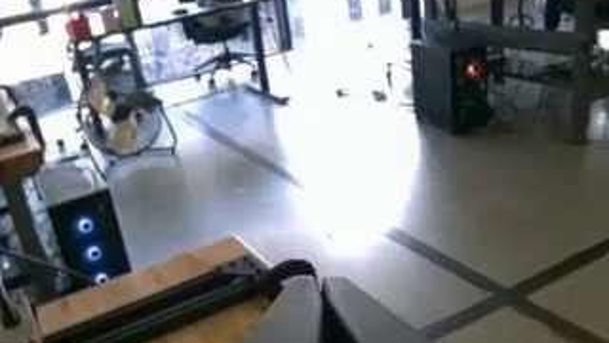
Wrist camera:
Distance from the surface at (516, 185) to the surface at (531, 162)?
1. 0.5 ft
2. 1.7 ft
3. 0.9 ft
3
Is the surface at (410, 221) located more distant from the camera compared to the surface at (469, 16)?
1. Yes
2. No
2
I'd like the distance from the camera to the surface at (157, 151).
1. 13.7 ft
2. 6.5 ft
1
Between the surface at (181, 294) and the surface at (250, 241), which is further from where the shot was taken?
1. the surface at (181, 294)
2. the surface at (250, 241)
2
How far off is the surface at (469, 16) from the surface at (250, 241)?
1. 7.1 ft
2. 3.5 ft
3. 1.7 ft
1
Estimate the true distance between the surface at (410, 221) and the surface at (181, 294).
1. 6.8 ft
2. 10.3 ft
1
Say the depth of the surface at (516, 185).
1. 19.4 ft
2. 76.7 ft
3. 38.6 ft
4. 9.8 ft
4
